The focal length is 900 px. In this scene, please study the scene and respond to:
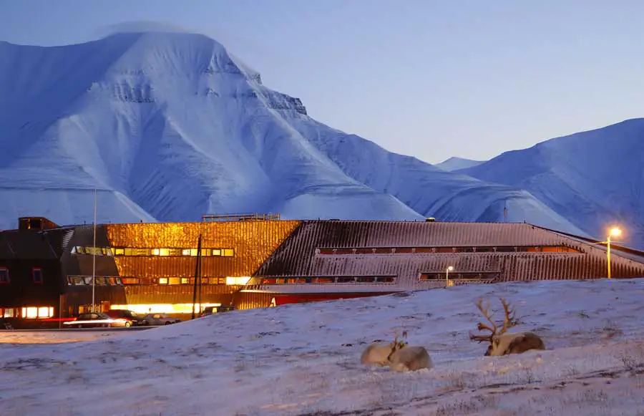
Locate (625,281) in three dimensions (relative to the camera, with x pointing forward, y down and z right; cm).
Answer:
(6341, 519, 2133)

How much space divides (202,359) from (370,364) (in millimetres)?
10680

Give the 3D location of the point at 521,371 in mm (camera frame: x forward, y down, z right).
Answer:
(29797, 5396, 6615)

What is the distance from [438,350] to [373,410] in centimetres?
1830

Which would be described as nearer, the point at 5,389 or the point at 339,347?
the point at 5,389

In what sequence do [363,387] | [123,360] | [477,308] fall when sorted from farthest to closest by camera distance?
1. [477,308]
2. [123,360]
3. [363,387]

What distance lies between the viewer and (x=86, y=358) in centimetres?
4391

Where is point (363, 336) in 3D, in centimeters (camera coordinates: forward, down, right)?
(5028, 715, 230)

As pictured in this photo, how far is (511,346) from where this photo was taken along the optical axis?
36000mm

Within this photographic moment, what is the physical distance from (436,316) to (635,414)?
115 ft

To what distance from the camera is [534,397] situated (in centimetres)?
2283

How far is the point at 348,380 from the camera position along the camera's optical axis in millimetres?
31969

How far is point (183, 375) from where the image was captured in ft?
122

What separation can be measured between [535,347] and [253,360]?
43.5ft

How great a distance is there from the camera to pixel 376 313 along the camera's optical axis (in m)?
58.8

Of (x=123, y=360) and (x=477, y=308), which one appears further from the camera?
(x=477, y=308)

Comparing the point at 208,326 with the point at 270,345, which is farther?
the point at 208,326

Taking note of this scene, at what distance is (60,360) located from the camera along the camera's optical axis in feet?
140

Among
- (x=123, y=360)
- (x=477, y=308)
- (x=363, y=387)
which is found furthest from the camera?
(x=477, y=308)

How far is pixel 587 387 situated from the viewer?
2345 cm

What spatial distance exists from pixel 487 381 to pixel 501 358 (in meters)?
5.88

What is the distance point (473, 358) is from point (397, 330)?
1427cm

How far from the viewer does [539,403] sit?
2231 cm
